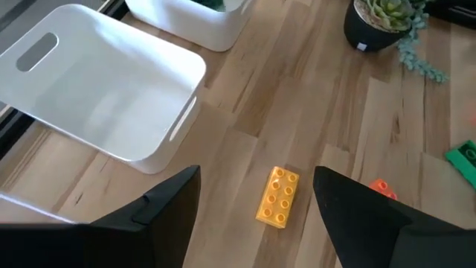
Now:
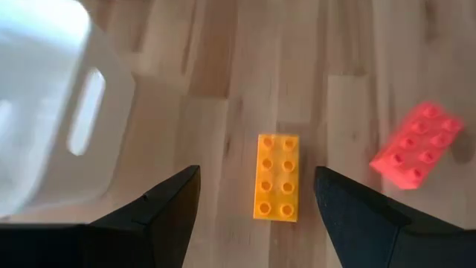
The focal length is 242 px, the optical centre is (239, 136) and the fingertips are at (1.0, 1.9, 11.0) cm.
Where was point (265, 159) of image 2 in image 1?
[275, 182]
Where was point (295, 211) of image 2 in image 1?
[285, 220]
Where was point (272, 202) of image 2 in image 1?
[273, 210]
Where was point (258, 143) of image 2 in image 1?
[273, 171]
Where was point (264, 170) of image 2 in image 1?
[273, 188]
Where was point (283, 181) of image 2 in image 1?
[283, 199]
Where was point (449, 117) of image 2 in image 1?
[391, 191]
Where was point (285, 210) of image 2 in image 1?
[280, 218]
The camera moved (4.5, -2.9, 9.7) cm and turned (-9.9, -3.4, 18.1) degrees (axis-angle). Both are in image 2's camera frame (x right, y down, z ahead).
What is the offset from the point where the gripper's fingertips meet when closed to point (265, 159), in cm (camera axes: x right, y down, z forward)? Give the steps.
Same point in image 1: (275, 182)
Lens distortion: small
With the camera's turn undone = (275, 182) rotated by (9.9, 3.4, -18.1) degrees = (295, 125)
Disparity in y = 125 - 159 = -34 px
Pixels from centre = 125 - 136 = -11 px
Depth = (focal length · move down - pixels from centre · move ahead) / disparity = (242 · (-2.9) - (-11) · 9.7) / (-34) = (-701.8 - (-106.7)) / (-34) = -595.1 / (-34) = 17.5 cm
Right of the camera = (x - centre x) · depth / focal length = (265 - 239) · 17.5 / 242 = 1.9 cm
Down from the camera = (y - centre y) · depth / focal length = (159 - 136) · 17.5 / 242 = 1.7 cm
Offset = (right, down, depth) - fingertips = (1.9, 1.7, 17.5) - (1.0, 1.9, 11.0) = (0.9, -0.2, 6.5) cm
Would closing now pinch that exact spot? no
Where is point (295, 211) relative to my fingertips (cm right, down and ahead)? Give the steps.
Same point in image 1: (285, 220)
Lens distortion: small
With the camera's turn undone = (285, 220) rotated by (9.9, 3.4, -18.1) degrees = (315, 157)
Disparity in y = 157 - 211 = -54 px
Pixels from centre = 157 - 136 = 21 px
Depth = (focal length · move down - pixels from centre · move ahead) / disparity = (242 · (-2.9) - 21 · 9.7) / (-54) = (-701.8 - 203.7) / (-54) = -905.5 / (-54) = 16.8 cm
Right of the camera = (x - centre x) · depth / focal length = (295 - 239) · 16.8 / 242 = 3.9 cm
Down from the camera = (y - centre y) · depth / focal length = (211 - 136) · 16.8 / 242 = 5.2 cm
Offset = (right, down, depth) - fingertips = (3.9, 5.2, 16.8) - (1.0, 1.9, 11.0) = (2.9, 3.3, 5.8) cm
Would closing now pinch that exact spot? no
